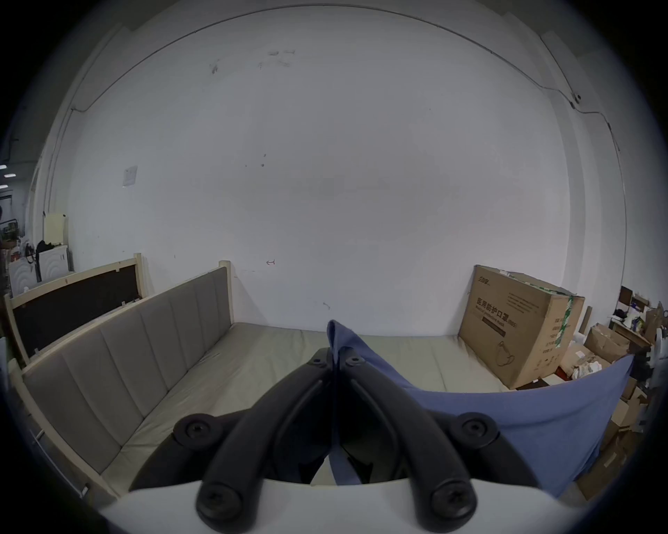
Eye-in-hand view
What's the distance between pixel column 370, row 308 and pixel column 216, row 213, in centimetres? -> 105.1 centimetres.
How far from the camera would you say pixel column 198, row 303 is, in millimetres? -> 740 millimetres.
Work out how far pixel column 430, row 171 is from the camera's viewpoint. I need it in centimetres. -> 95.8 centimetres.
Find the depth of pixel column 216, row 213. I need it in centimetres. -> 99.7 centimetres.
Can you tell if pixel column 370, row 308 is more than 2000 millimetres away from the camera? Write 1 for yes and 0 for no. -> 0
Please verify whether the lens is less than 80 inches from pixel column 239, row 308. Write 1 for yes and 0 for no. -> 1
